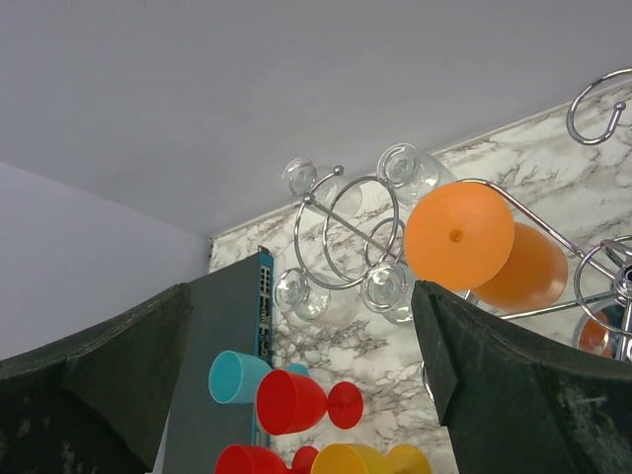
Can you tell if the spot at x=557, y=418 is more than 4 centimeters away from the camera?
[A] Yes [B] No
A
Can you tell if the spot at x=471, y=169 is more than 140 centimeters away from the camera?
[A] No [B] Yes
A
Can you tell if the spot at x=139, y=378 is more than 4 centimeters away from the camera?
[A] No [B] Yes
B
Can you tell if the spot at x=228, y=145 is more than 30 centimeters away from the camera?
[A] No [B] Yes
B
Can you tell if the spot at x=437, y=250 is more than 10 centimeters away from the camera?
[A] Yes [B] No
A
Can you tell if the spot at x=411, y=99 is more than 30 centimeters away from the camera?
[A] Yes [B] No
A
